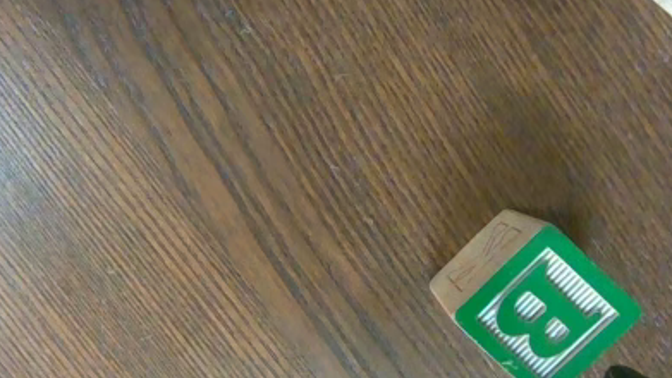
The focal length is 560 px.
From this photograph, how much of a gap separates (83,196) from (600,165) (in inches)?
5.57

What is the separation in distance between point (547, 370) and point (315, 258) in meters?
0.063

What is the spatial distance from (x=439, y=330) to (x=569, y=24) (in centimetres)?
8.8

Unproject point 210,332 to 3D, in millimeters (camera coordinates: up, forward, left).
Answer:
(-41, 156, 36)

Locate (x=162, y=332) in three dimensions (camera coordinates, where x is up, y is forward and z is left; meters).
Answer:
(-0.042, 0.156, 0.050)

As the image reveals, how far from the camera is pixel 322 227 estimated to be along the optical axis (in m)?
0.154

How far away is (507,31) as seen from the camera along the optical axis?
0.151 metres

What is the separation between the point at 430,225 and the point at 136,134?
85 millimetres

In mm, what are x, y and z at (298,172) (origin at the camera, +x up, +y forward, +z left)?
(4, 153, 11)

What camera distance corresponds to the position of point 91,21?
14.9 cm

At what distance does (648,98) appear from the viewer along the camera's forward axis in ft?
0.501

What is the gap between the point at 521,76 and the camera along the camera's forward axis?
5.98 inches

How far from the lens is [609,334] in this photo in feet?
0.413

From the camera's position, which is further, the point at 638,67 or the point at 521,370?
the point at 638,67

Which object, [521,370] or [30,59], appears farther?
[30,59]

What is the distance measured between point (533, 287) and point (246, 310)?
76mm

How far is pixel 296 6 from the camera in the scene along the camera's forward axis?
0.150 meters

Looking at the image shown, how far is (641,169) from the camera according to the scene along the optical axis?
6.06 inches

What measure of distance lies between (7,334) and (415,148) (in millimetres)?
130

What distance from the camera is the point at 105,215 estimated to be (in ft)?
0.503
